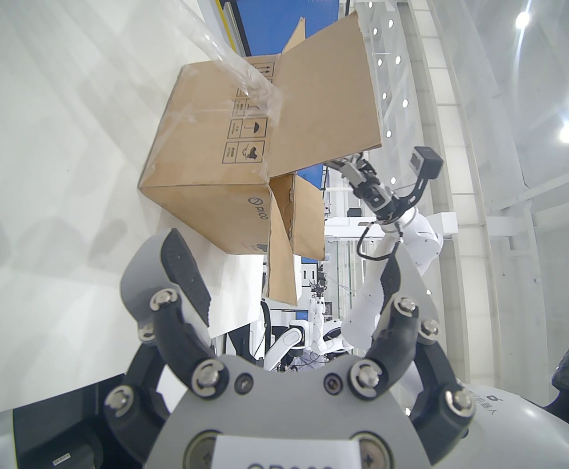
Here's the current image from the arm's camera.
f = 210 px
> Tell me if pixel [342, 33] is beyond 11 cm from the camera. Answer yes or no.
yes
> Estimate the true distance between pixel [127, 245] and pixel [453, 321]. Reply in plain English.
A straight line from pixel [127, 245] to pixel [453, 321] would be 931.0 cm long.
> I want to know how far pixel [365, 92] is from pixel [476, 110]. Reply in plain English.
Between pixel [365, 92] and pixel [476, 110], the distance is 903.6 cm.
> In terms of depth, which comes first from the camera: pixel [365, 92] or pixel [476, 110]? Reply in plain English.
Between pixel [365, 92] and pixel [476, 110], the lens is nearest to pixel [365, 92].
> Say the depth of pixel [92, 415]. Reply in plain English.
The image puts pixel [92, 415] at a depth of 50.0 cm.
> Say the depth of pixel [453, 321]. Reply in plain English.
Relative to the camera, pixel [453, 321] sits at a depth of 694.6 cm.
